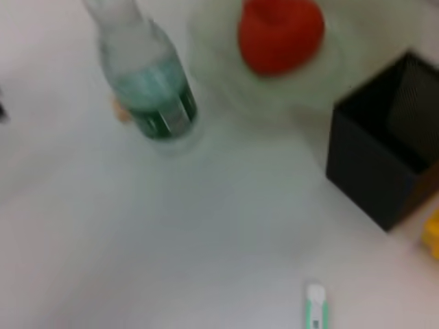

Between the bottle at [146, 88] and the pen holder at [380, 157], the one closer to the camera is the pen holder.
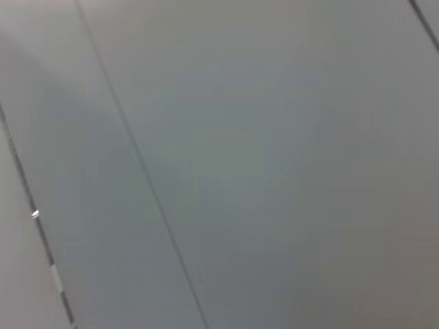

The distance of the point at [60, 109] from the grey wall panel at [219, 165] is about 40 centimetres.
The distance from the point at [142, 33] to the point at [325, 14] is 28 centimetres.
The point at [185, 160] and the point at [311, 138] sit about 19 centimetres from each other.
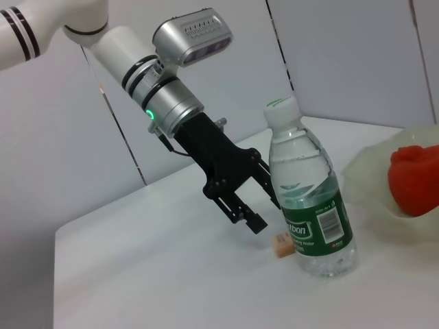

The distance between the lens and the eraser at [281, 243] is 48 centimetres.
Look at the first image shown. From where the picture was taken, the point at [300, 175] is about 36 centimetres away.
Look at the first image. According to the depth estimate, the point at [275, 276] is 32 centimetres from the camera.
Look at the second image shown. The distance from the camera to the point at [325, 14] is 42 centimetres.
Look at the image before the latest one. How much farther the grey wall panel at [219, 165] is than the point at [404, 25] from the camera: 15 centimetres.
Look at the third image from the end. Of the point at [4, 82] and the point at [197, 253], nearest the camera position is the point at [197, 253].
